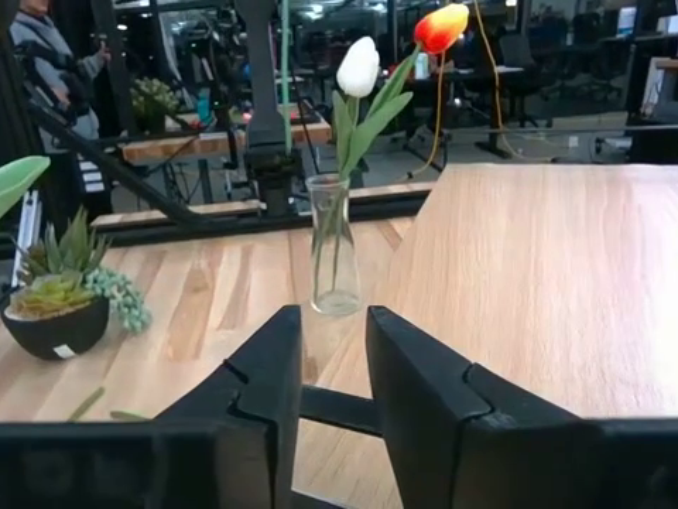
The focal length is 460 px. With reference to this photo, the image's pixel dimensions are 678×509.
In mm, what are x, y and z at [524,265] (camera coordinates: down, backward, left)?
(6, -262, -101)

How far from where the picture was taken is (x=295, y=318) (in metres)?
0.096

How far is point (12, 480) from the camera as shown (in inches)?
1.28

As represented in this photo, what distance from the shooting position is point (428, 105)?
157.90 inches

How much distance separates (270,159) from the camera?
713mm

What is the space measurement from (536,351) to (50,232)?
468mm

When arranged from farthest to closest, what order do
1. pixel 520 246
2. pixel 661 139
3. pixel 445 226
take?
pixel 661 139, pixel 445 226, pixel 520 246

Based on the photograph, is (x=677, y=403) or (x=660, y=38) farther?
(x=660, y=38)

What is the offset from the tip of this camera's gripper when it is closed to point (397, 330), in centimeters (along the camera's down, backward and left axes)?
(-0.3, 1.9, -1.0)

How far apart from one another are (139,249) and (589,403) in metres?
0.670

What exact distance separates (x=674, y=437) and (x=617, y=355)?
17.5 cm

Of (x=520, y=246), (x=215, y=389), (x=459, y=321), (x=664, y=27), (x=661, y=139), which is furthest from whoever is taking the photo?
(x=664, y=27)

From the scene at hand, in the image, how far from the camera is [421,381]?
7.2 centimetres

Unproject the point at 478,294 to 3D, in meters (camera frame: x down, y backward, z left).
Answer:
(0.020, -0.235, -0.068)

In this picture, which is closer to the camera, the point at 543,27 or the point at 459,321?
the point at 459,321

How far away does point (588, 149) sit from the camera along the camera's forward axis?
4.166 meters

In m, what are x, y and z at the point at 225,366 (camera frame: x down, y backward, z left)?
(0.018, -0.073, 0.018)

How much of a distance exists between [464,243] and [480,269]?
0.113ft

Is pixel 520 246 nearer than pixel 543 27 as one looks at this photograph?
Yes

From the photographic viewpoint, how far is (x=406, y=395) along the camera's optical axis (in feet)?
0.259

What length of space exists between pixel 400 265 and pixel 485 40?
4693mm

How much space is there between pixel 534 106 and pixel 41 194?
4755mm

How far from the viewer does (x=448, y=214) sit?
341mm

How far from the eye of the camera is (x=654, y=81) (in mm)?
3635

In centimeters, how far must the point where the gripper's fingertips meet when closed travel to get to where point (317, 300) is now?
41.6

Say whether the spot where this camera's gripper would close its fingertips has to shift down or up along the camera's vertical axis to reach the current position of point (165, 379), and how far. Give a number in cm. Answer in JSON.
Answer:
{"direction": "down", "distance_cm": 9.7}

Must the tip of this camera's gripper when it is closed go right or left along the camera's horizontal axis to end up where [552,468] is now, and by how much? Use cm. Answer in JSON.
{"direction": "right", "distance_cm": 1.8}
